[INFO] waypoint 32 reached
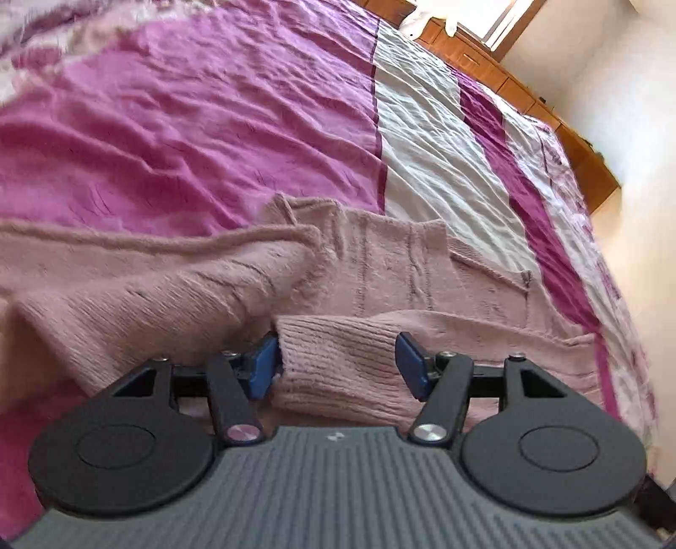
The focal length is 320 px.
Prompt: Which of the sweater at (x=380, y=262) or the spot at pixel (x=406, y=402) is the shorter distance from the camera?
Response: Pretty sure it's the spot at pixel (x=406, y=402).

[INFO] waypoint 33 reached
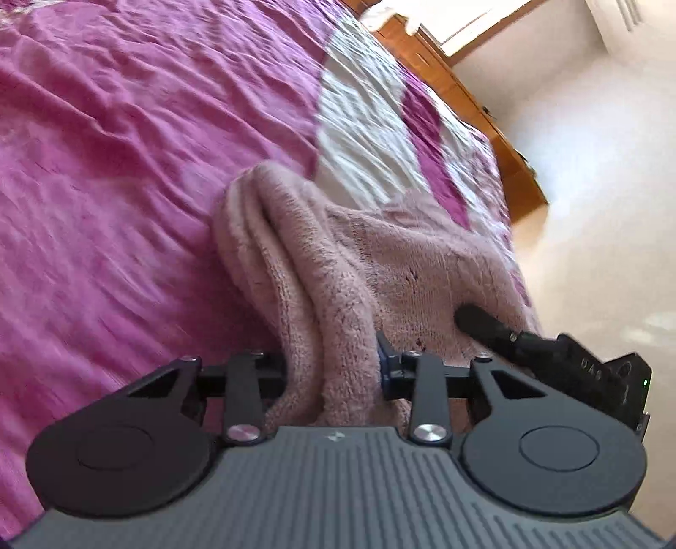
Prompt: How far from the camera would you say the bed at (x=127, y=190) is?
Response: 16.8 centimetres, roughly.

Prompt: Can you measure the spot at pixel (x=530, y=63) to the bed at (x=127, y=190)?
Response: Roughly 323.6 centimetres.

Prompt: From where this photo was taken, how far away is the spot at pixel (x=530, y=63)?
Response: Estimated at 206.1 centimetres.

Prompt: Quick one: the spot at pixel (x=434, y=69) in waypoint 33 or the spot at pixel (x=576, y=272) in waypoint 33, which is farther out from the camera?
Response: Looks like the spot at pixel (x=434, y=69) in waypoint 33.

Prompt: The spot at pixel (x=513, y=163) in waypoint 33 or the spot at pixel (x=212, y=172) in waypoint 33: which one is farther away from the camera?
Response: The spot at pixel (x=513, y=163) in waypoint 33 is the farther one.

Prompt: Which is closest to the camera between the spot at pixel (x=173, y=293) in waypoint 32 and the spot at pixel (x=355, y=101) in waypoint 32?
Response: The spot at pixel (x=173, y=293) in waypoint 32 is nearer.

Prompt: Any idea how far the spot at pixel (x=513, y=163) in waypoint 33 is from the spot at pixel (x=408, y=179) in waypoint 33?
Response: Looks like 205.0 centimetres.

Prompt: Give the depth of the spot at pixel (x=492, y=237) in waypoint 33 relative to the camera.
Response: Approximately 82.5 centimetres.

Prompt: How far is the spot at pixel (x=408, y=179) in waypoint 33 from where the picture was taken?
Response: Roughly 52.8 centimetres.

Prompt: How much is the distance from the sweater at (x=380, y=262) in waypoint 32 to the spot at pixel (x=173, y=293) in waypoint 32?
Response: ~16.4 centimetres

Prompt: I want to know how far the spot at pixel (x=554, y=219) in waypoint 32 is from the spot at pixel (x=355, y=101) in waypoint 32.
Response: Approximately 51.7 centimetres.

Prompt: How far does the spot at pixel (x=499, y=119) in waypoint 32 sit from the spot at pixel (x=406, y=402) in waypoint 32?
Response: That's roughly 97.4 centimetres.

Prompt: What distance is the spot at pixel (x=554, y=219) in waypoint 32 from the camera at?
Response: 59.9 centimetres, roughly.

